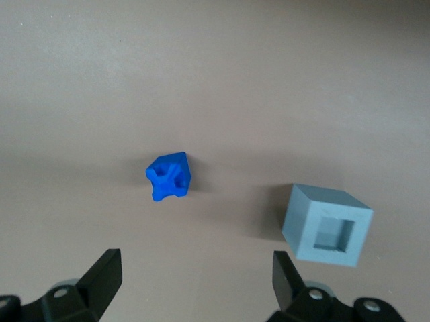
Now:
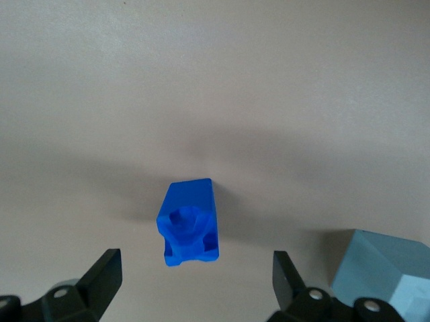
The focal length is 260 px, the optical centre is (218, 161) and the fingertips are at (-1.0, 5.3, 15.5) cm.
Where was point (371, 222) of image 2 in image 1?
[304, 177]
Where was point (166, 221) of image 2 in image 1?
[152, 171]
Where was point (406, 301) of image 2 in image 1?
[316, 220]
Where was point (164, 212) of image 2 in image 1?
[151, 167]
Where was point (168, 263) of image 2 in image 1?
[154, 198]
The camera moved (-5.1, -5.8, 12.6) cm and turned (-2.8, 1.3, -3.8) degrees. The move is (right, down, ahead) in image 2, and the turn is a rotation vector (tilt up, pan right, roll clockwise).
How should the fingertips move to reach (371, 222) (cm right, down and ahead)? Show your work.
In image 1: (304, 177)
Lens distortion: small
Corrected for the turn = (304, 177) rotated by (2.8, -1.3, 3.8) degrees = (297, 170)
Parallax in x = 297 − 371 = -74 px
Pixels from centre = 297 − 218 = 79 px
Depth = (focal length × move right − pixels from centre × move ahead) / parallax = (260 × (-5.1) − 79 × 12.6) / (-74) = (-1326 − 995.4) / (-74) = -2321.4 / (-74) = 31.4 cm
Right of the camera ≈ 18.7 cm
Down from the camera ≈ 7.5 cm
From the fingertips = (right, down, depth) − fingertips = (18.7, 7.5, 31.4) − (-1.0, 5.3, 15.5) = (19.7, 2.2, 15.9) cm
Would the fingertips close on that exact spot? no
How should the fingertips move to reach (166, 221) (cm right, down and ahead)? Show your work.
In image 1: (152, 171)
Lens distortion: small
Corrected for the turn = (152, 171) rotated by (2.8, -1.3, 3.8) degrees = (146, 154)
Parallax in y = 154 − 221 = -67 px
Pixels from centre = 154 − 161 = -7 px
Depth = (focal length × move down − pixels from centre × move ahead) / parallax = (260 × (-5.8) − (-7) × 12.6) / (-67) = (-1508 − (-88.2)) / (-67) = -1419.8 / (-67) = 21.2 cm
Right of the camera = (x − centre x) × depth / focal length = (166 − 218) × 21.2 / 260 = -4.2 cm
Down from the camera = (y − centre y) × depth / focal length = (221 − 161) × 21.2 / 260 = 4.9 cm
From the fingertips = (right, down, depth) − fingertips = (-4.2, 4.9, 21.2) − (-1.0, 5.3, 15.5) = (-3.2, -0.4, 5.7) cm
Would the fingertips close on that exact spot? no
